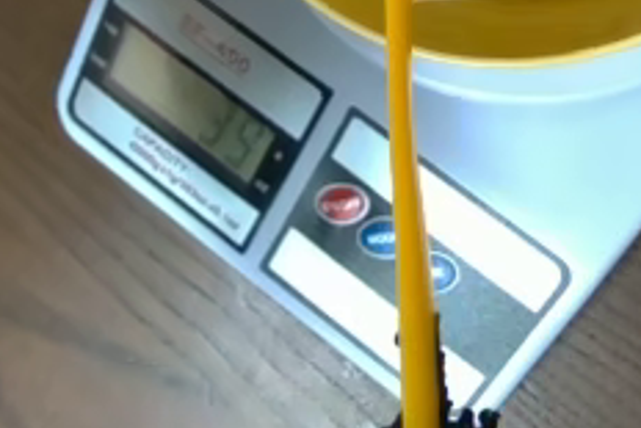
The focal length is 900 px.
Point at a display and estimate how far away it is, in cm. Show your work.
Pixel: (150, 70)
Edges: (119, 47), (261, 157)
Span in pixels = √((261 − 119)² + (157 − 47)²) = 180 px
True span ≈ 5.0 cm
Depth = focal length × true span / span in pixels = 900 × 5.0 / 180 = 25.0 cm
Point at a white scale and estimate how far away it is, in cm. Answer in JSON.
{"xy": [225, 95], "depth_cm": 23.5}
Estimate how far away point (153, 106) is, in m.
0.245
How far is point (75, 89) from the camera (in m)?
0.253
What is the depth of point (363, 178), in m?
0.227
